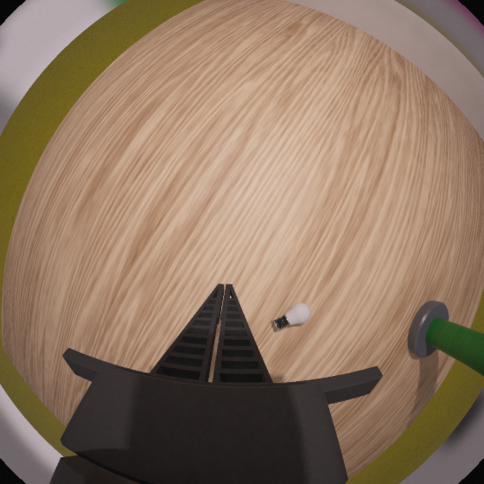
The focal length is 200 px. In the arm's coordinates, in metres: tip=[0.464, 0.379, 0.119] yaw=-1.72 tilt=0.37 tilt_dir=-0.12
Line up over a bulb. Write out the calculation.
Bulb: pixel (294, 315)
Spot straight below the gripper: (233, 273)
Offset right in the image ≈ 0.063 m
Offset up in the image ≈ -0.041 m
Image right, in the arm's axes = (cos(yaw), sin(yaw)) = (cos(-1.72), sin(-1.72)) = (-0.149, -0.989)
Image up, in the arm's axes = (-sin(yaw), cos(yaw)) = (0.989, -0.149)
Move = offset right × image right + offset up × image up = 0.063 × (-0.149, -0.989) + (-0.041) × (0.989, -0.149) = (-0.050, -0.056) m
Goal = tip + move = (0.464, 0.379) + (-0.050, -0.056) = (0.414, 0.323) m
Distance to move = √((-0.050)² + (-0.056)²) = 0.075 m
Lined up already (within 0.02 m)? 0.075 ≥ 0.02, so no
